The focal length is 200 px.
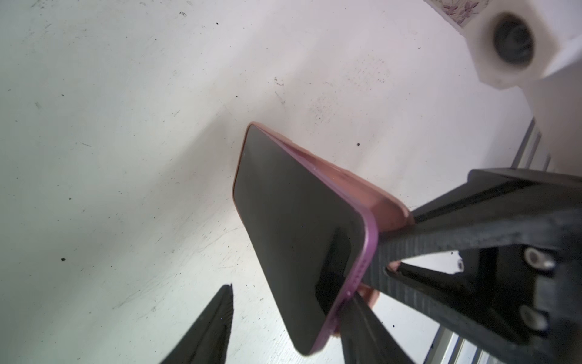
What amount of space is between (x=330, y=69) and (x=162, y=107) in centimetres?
22.3

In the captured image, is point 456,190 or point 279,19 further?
point 279,19

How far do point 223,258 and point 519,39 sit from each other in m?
0.253

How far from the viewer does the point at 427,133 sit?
0.979 ft

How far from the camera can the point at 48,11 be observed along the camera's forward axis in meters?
0.235

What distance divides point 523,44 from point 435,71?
30.1cm

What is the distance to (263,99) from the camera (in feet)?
0.862

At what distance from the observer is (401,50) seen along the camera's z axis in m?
0.314

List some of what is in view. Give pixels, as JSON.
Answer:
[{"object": "salmon-pink phone case", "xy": [362, 186]}]

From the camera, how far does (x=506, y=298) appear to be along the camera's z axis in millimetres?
83

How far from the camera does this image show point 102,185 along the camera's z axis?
21.7cm

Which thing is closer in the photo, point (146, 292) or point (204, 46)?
point (146, 292)

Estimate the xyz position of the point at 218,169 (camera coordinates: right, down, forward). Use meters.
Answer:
(-0.080, -0.011, 0.239)

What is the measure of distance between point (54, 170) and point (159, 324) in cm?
18.4

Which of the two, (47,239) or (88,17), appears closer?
(47,239)

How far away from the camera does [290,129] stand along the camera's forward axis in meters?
0.263

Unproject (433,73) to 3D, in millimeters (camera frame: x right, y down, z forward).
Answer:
(228, -154, 318)

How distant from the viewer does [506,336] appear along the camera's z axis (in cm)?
7.8
